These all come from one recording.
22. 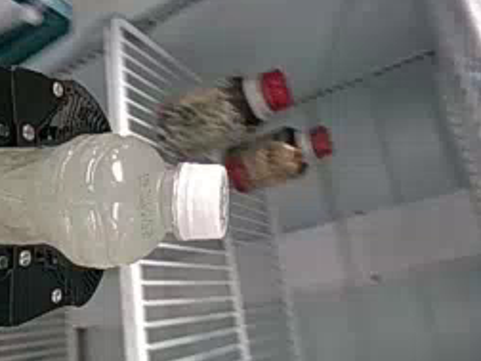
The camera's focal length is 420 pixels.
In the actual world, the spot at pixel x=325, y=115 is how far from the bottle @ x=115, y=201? 54.4cm.
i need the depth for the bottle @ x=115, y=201 14.9cm.
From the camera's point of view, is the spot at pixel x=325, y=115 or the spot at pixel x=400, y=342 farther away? The spot at pixel x=325, y=115.
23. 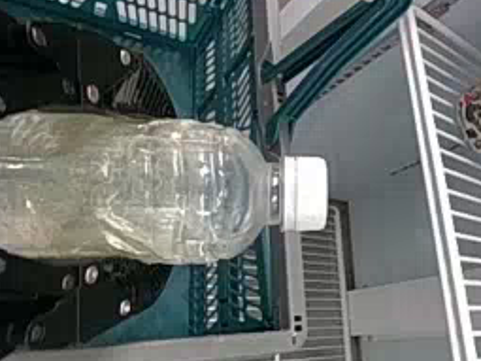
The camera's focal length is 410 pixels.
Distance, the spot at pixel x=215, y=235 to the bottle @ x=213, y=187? 1.8cm.
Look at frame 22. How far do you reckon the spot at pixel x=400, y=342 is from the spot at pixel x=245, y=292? 22.6cm.
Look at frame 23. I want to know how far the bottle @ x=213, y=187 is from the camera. 15.4cm.
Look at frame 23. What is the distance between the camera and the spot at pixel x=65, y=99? 13.5cm.
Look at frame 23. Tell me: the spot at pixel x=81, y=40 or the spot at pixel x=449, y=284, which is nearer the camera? The spot at pixel x=81, y=40.
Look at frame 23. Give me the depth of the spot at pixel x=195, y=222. 15.3cm.
